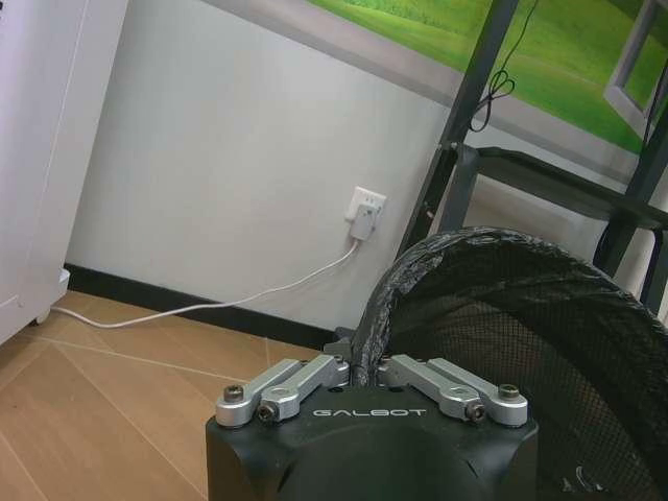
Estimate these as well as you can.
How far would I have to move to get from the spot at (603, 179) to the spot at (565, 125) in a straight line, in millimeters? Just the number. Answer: 201
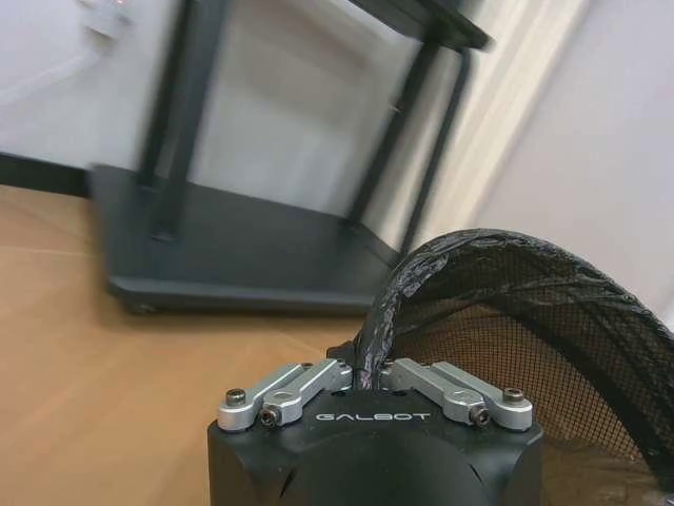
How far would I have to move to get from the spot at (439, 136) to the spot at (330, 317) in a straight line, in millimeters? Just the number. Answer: 446
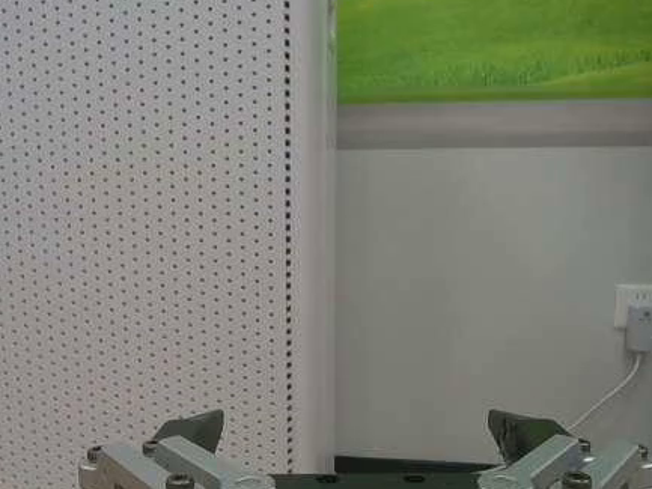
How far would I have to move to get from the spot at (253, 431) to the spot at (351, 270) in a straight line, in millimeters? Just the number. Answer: 507
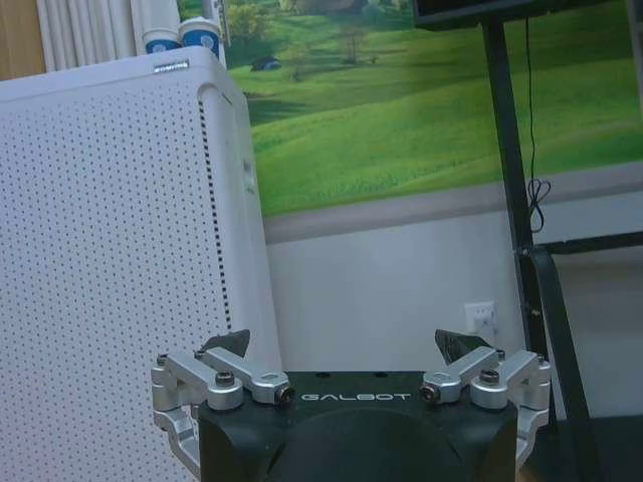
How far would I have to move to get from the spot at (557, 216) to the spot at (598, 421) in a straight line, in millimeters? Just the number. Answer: 569
